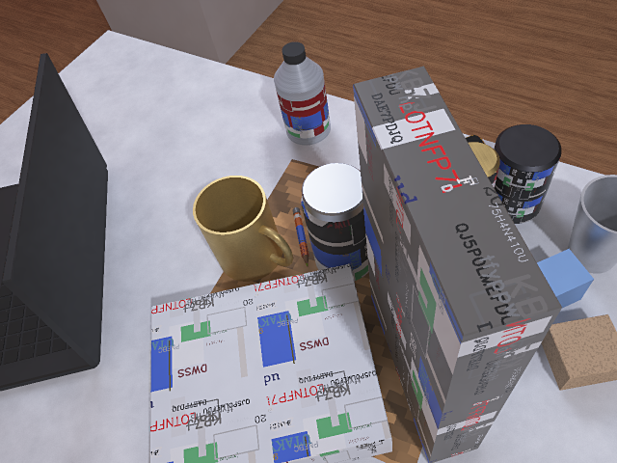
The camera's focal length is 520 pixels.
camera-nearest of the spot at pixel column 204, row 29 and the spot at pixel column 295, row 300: The spot at pixel column 295, row 300.
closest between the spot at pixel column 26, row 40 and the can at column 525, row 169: The can at column 525, row 169.
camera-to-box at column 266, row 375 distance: 53.5 centimetres.
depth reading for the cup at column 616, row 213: 59.3 centimetres.
